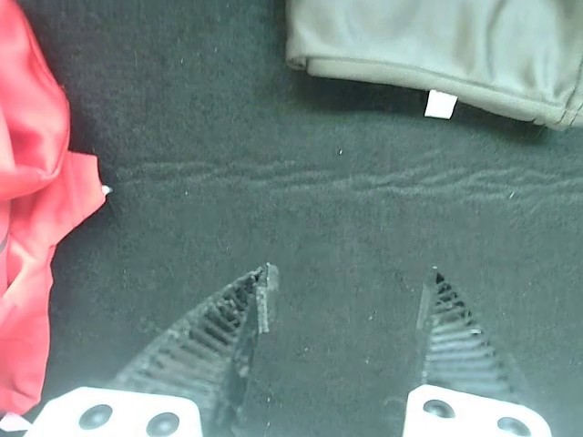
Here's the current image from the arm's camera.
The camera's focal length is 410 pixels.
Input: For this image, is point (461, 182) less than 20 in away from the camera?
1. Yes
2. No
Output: 1.
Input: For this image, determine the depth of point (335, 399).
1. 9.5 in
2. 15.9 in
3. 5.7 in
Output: 1.
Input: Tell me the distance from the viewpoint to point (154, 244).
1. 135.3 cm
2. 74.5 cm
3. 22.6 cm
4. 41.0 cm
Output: 3.
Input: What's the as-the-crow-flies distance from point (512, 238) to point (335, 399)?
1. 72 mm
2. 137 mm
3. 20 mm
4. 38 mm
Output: 2.
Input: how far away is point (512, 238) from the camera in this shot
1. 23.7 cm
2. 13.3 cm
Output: 1.
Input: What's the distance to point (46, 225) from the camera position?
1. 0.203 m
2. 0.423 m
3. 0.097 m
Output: 1.
